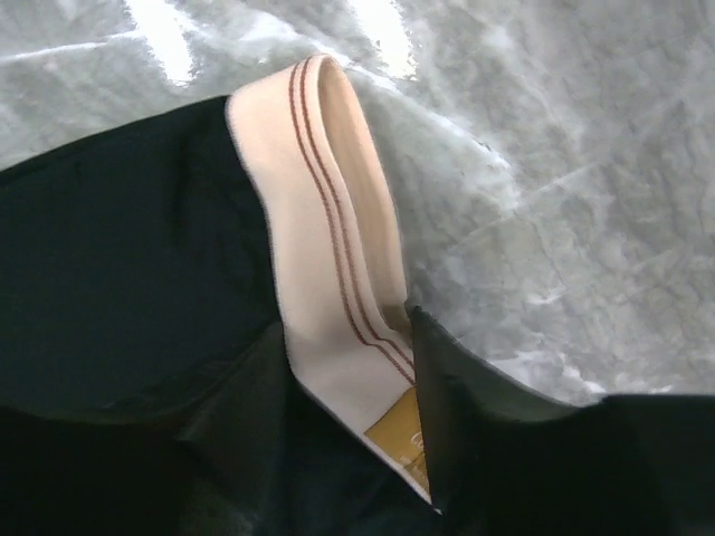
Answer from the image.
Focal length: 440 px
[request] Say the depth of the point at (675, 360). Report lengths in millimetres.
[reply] ~155 millimeters.
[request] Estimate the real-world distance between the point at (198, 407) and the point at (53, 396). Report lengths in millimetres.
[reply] ~125 millimeters.
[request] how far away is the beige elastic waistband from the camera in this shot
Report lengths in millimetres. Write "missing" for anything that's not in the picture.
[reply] ~123 millimeters.
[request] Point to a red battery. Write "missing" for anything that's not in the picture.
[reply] missing
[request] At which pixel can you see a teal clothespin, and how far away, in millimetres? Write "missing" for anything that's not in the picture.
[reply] missing
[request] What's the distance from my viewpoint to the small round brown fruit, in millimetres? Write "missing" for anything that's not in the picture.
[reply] missing
